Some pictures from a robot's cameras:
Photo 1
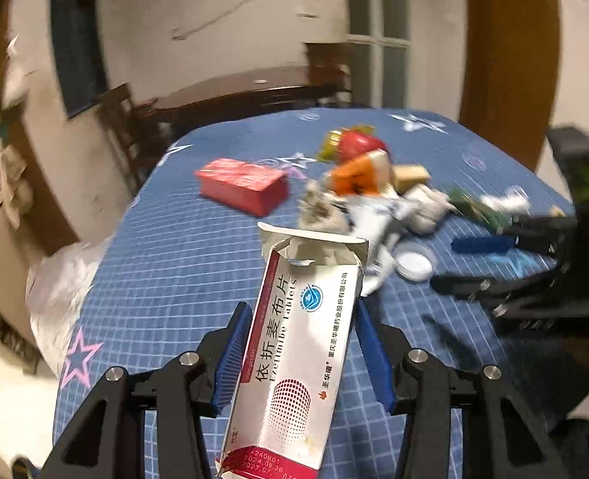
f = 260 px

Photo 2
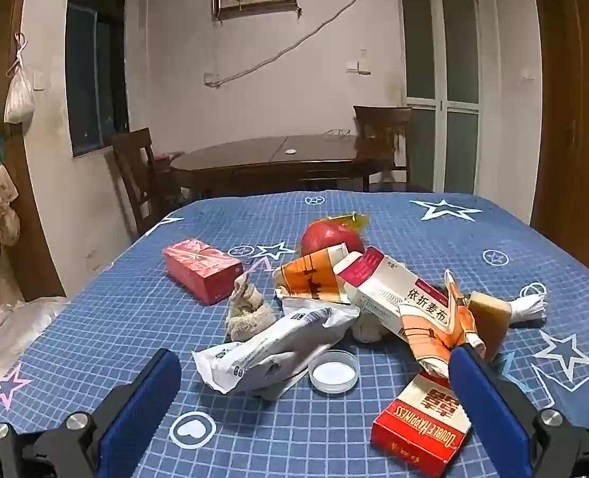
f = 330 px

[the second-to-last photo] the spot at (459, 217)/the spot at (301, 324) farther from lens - the spot at (459, 217)
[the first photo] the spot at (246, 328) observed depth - 0.099 meters
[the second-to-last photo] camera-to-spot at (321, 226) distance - 0.231 meters
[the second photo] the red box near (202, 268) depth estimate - 0.370 meters
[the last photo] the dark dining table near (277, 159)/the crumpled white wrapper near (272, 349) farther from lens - the dark dining table
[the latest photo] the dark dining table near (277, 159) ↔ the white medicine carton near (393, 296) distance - 1.082 meters
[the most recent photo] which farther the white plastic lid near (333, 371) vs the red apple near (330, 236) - the red apple
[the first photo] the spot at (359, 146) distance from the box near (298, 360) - 0.288 meters
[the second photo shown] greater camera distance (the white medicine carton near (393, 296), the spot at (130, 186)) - the spot at (130, 186)
